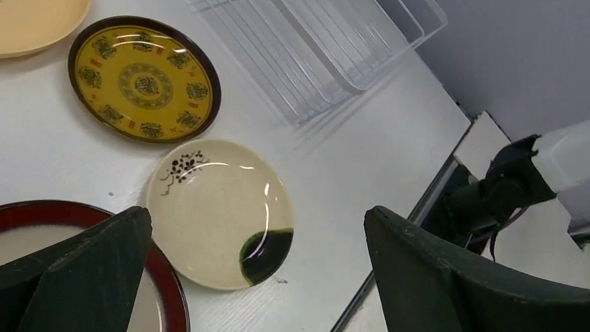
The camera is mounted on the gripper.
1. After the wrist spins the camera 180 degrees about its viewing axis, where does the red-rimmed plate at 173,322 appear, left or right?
right
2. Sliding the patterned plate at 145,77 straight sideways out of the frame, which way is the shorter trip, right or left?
left
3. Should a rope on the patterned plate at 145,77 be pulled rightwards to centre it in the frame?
yes
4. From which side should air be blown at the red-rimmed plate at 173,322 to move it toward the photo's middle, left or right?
left
